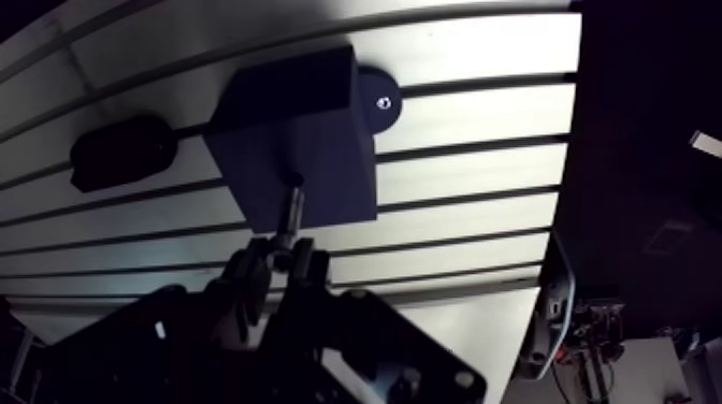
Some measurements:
If you measured straight from the spot at pixel (583, 111) to the spot at pixel (545, 328) with a ruler, what would you get in cm? -> I get 113.8 centimeters.
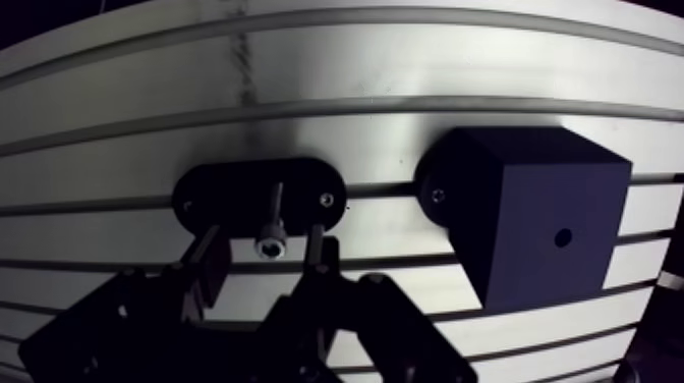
If you measured straight from the spot at pixel (300, 120) to the spot at pixel (557, 243) with a ruler, what would you get in cm? -> I get 14.9 centimeters.
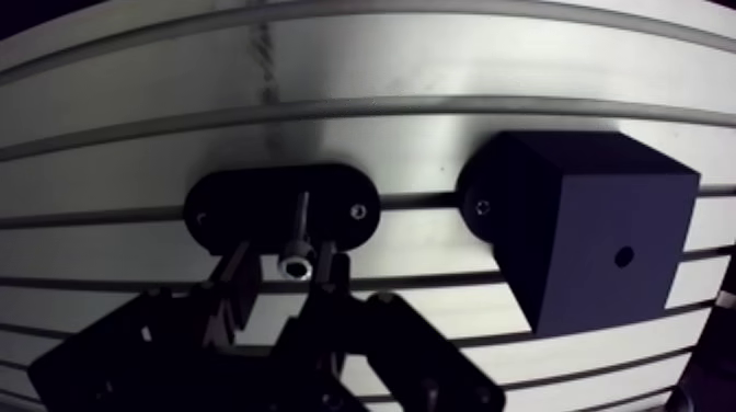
If you measured straight from the spot at pixel (42, 242) to the spot at pixel (379, 49) with a ruler, what would you get in cm? -> I get 25.4 centimeters.
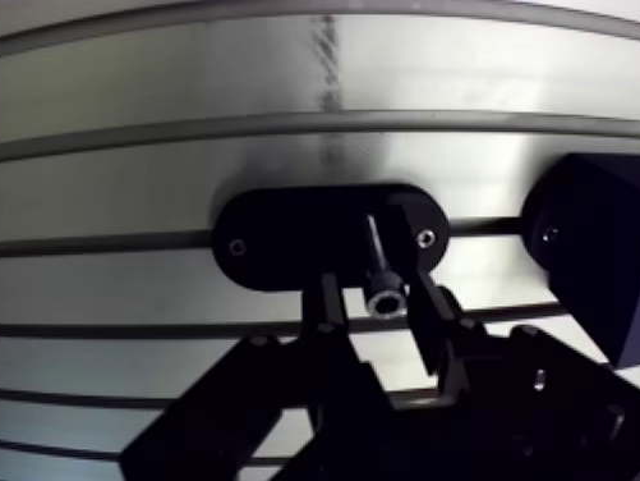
If you measured straight from the spot at pixel (141, 56) to the spot at pixel (280, 108) with a ruler, what would you get in cm? -> I get 6.2 centimeters.
